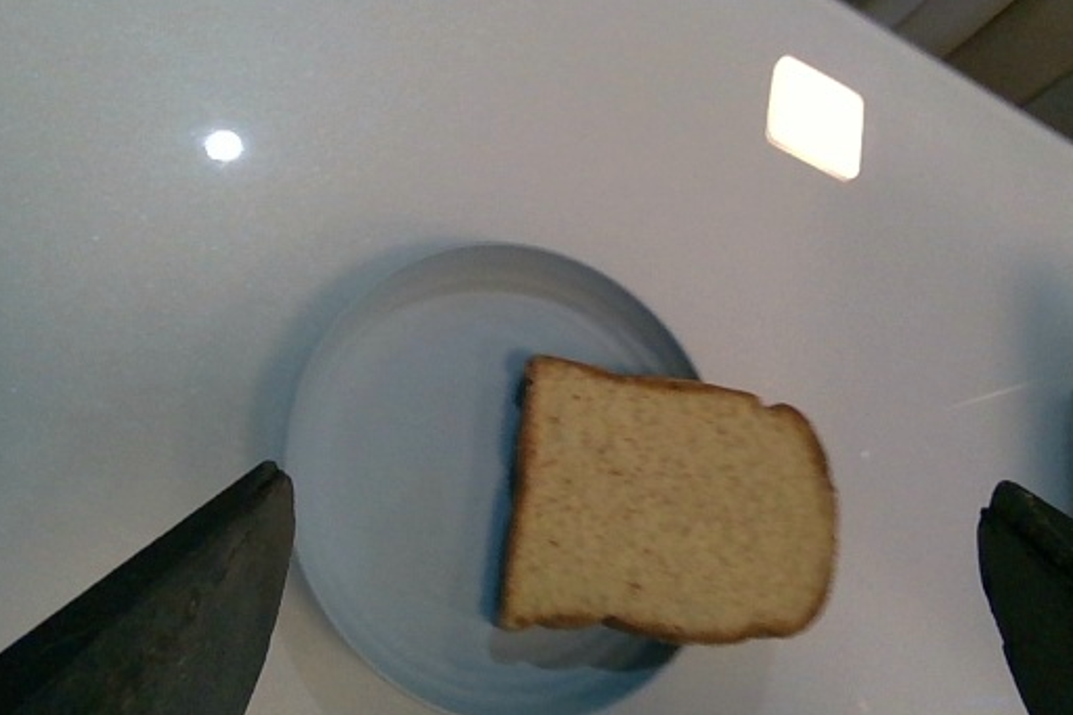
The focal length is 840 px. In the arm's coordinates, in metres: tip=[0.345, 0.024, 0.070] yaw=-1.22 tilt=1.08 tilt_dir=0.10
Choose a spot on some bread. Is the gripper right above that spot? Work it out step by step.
Bread: pixel (663, 504)
Spot straight below the gripper: (271, 676)
Gap right in the image ≈ 0.141 m
Gap up in the image ≈ 0.072 m
Image right, in the arm's axes = (cos(yaw), sin(yaw)) = (cos(-1.22), sin(-1.22)) = (0.344, -0.939)
Image up, in the arm's axes = (-sin(yaw), cos(yaw)) = (0.939, 0.344)
Move = gap right × image right + gap up × image up = 0.141 × (0.344, -0.939) + 0.072 × (0.939, 0.344) = (0.116, -0.108) m
New position = tip + move = (0.345, 0.024) + (0.116, -0.108) = (0.461, -0.084) m
Distance to move = √(0.116² + (-0.108)²) = 0.158 m
Lined up (within 0.02 m)? 0.158 ≥ 0.02, so no
